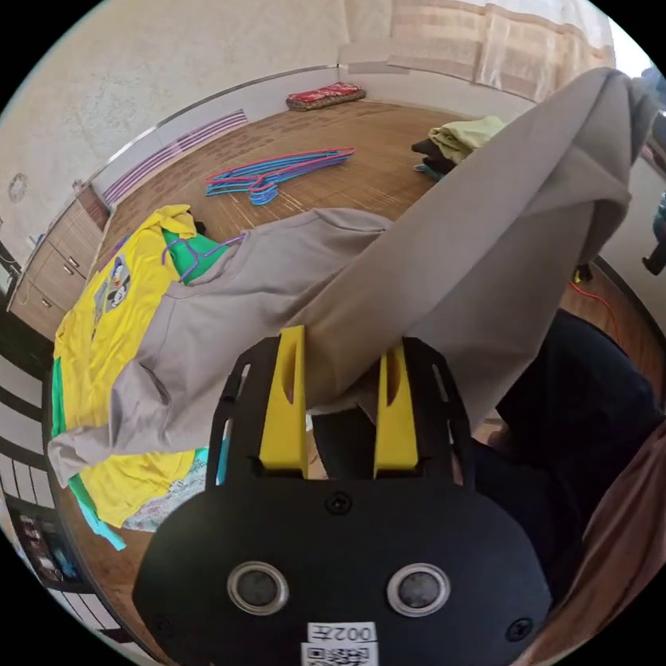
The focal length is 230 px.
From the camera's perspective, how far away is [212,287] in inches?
12.26

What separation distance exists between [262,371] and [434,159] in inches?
23.25

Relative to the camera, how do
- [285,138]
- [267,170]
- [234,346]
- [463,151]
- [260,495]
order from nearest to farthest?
[260,495]
[234,346]
[463,151]
[267,170]
[285,138]

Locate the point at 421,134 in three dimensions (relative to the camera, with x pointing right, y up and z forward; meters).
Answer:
(0.351, 0.817, 0.662)

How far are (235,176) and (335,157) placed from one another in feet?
1.108

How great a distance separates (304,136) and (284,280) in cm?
96.7

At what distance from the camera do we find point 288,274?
0.311m

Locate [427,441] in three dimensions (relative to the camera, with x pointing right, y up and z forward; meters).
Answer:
(0.030, -0.035, 0.065)

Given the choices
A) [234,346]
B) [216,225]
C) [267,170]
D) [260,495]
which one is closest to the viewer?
[260,495]

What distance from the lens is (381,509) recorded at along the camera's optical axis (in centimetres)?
4.5

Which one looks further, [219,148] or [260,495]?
[219,148]

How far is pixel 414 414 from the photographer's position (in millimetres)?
73

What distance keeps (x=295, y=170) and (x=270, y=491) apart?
0.683 meters

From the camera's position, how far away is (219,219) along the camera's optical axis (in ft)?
1.663

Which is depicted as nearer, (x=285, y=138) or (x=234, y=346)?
(x=234, y=346)

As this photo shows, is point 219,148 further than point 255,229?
Yes

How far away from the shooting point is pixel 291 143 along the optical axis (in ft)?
2.484

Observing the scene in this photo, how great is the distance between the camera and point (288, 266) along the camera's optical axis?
31.8 centimetres

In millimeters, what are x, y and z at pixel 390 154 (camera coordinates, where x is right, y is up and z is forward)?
(174, 568, 567)

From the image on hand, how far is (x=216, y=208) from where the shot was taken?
544 millimetres

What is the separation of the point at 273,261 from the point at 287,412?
290mm

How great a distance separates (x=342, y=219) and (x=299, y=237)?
82mm

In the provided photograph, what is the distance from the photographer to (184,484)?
0.968 ft
